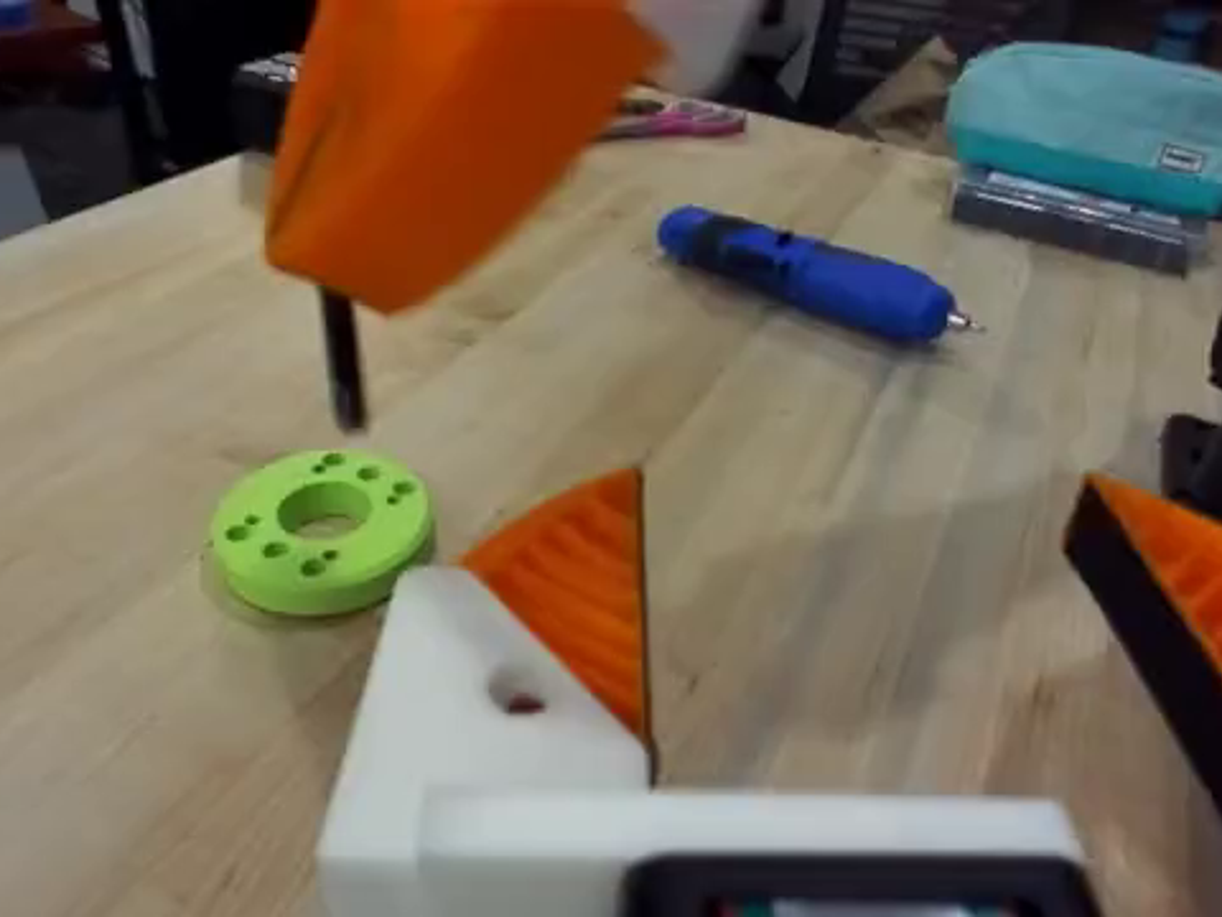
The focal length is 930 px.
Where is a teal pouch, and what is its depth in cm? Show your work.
Position in the image: (1123, 126)
Edge pixels: (1092, 190), (1124, 52)
Size in pixels = √((1124 − 1092)² + (190 − 52)²) = 142 px
Physical size ≈ 11.6 cm
Distance = focal length × physical size ÷ size in pixels = 930 × 11.6 ÷ 142 = 76.0 cm
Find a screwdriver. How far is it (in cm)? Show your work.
Position in the image: (851, 289)
Edge pixels: (660, 223), (981, 330)
Size in pixels = √((981 − 660)² + (330 − 223)²) = 338 px
Physical size ≈ 22.9 cm
Distance = focal length × physical size ÷ size in pixels = 930 × 22.9 ÷ 338 = 63.0 cm
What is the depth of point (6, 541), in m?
0.388
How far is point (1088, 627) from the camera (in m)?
0.409
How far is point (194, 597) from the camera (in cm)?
37.2
